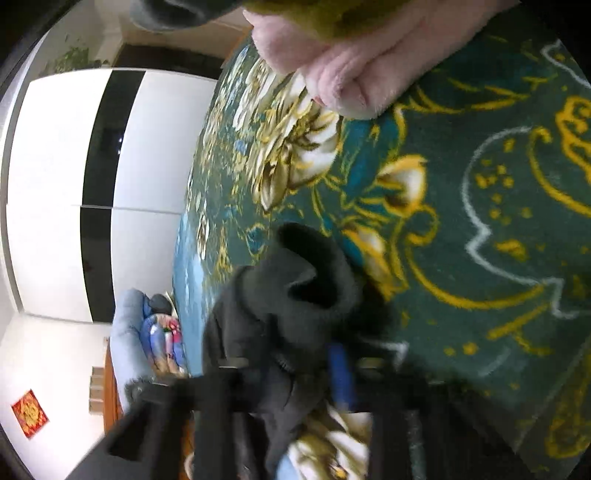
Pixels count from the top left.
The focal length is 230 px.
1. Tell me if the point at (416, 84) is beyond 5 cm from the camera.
Yes
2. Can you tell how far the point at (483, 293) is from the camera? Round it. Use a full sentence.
Measured from the camera, the point at (483, 293) is 7 cm away.
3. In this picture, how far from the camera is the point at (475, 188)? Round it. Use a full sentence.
From the lens, the point at (475, 188) is about 7 cm away.
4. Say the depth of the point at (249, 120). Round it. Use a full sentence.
The z-distance from the camera to the point at (249, 120) is 32 cm.
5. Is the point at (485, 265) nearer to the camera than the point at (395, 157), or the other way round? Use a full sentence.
Checking the point at (395, 157) against the point at (485, 265), the one with less depth is the point at (485, 265).
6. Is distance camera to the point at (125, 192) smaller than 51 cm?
No
